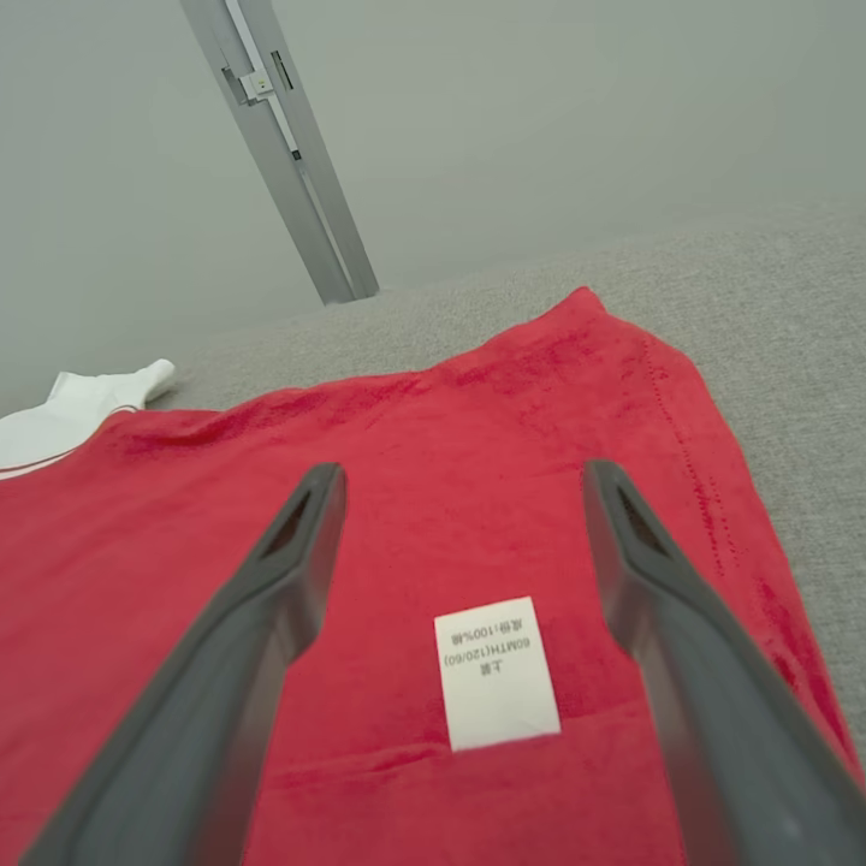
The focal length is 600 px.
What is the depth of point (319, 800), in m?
0.145
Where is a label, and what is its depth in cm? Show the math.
Position in the image: (497, 675)
Edges: (479, 607), (506, 741)
Size in pixels = √((506 - 479)² + (741 - 607)²) = 137 px
Real size ≈ 3.2 cm
Distance = focal length × real size / size in pixels = 600 × 3.2 / 137 = 14.0 cm
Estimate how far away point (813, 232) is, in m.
0.296
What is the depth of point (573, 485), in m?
0.197
